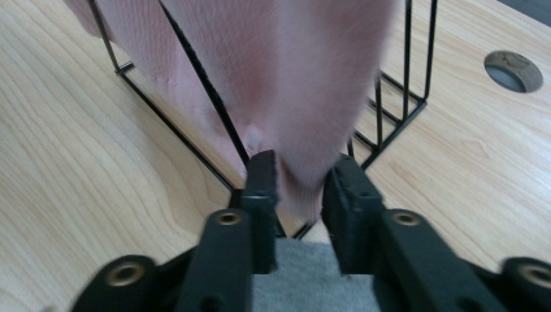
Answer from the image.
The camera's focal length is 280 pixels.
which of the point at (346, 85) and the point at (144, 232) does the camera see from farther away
the point at (144, 232)

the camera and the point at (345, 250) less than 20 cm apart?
yes

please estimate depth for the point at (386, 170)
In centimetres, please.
about 19.8 cm

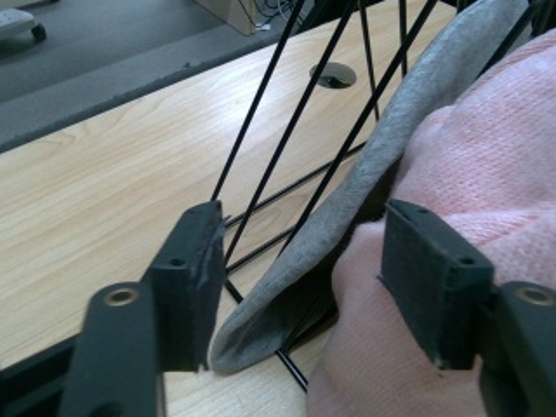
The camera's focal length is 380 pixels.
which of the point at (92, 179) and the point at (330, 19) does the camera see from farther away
the point at (330, 19)

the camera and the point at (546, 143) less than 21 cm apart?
yes

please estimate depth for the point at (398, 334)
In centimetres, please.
about 10.1 cm

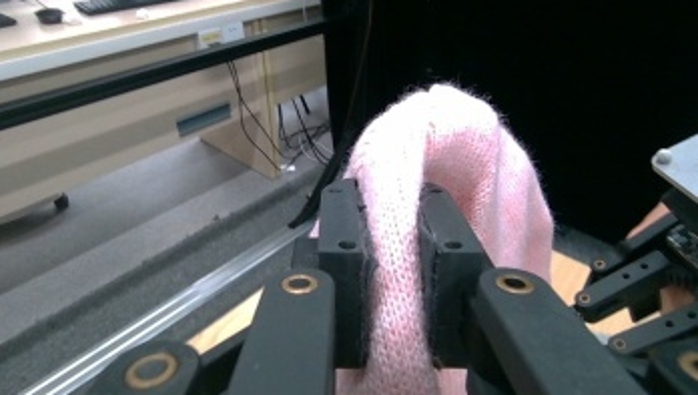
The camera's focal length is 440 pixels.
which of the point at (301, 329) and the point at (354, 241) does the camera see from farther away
the point at (354, 241)

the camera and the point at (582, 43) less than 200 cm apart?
yes

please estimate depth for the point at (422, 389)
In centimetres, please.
about 8.3 cm

